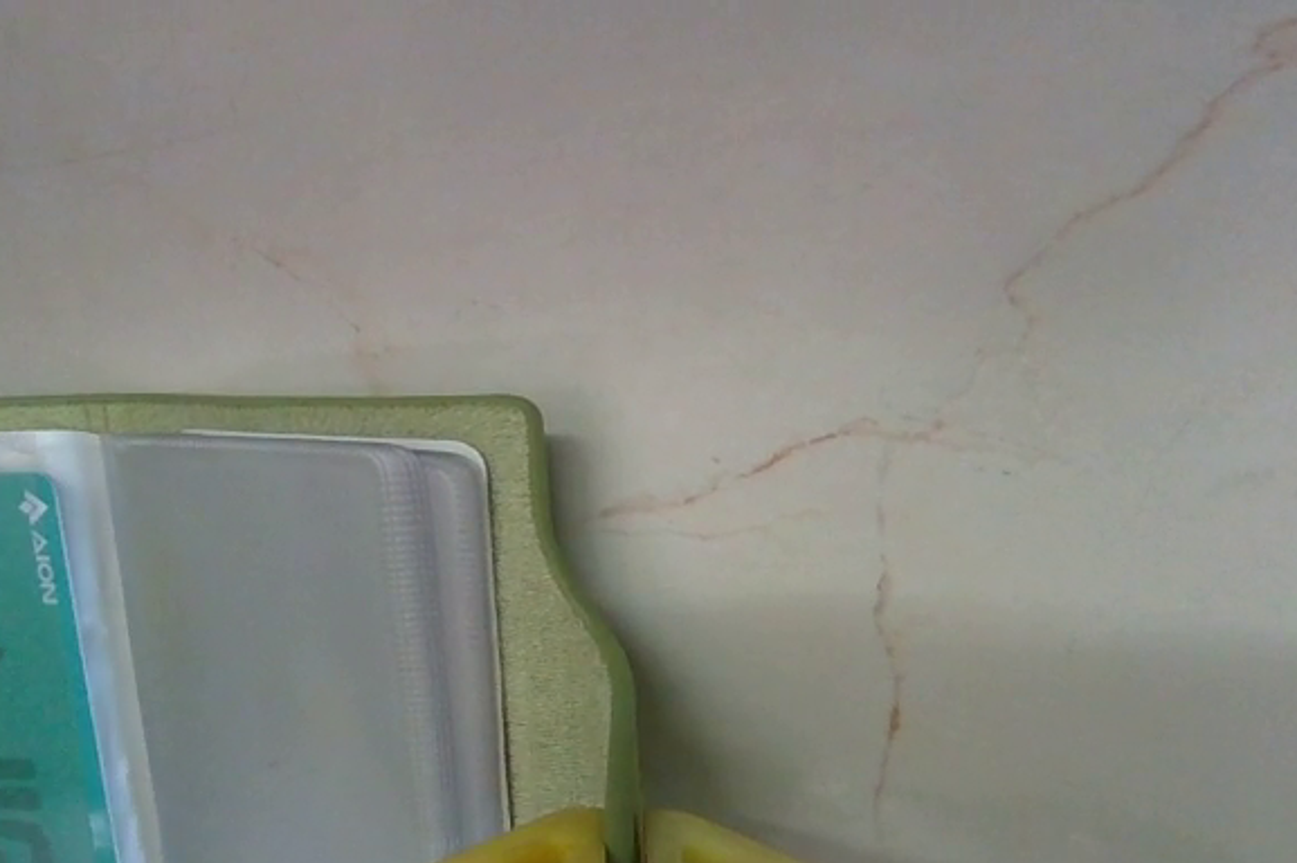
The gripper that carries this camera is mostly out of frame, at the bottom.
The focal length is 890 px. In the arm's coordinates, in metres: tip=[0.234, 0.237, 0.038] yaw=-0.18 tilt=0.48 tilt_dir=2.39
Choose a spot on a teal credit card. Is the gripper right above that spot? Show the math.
Teal credit card: at (5, 832)
Spot straight below the gripper: (703, 758)
Offset right in the image ≈ -0.116 m
Offset up in the image ≈ -0.028 m
Image right, in the arm's axes = (cos(yaw), sin(yaw)) = (cos(-0.18), sin(-0.18)) = (0.984, -0.179)
Image up, in the arm's axes = (-sin(yaw), cos(yaw)) = (0.179, 0.984)
Move = offset right · image right + offset up · image up = -0.116 · (0.984, -0.179) + (-0.028) · (0.179, 0.984) = (-0.119, -0.007) m
New position = tip + move = (0.234, 0.237) + (-0.119, -0.007) = (0.115, 0.230) m
Length of the move = √((-0.119)² + (-0.007)²) = 0.119 m
Lined up (within 0.02 m)? 0.119 ≥ 0.02, so no
